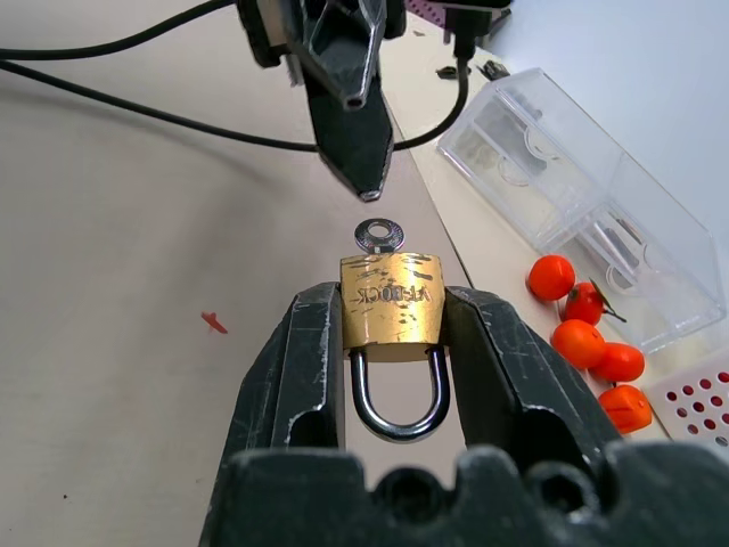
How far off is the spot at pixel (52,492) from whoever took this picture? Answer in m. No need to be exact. 0.16 meters
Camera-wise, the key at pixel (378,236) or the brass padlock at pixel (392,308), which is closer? the brass padlock
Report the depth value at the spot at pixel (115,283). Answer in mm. 211 millimeters
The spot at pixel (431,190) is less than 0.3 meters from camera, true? no
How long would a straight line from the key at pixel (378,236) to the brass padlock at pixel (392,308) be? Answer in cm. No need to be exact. 3 centimeters
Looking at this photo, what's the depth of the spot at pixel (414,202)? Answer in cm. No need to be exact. 40 centimeters
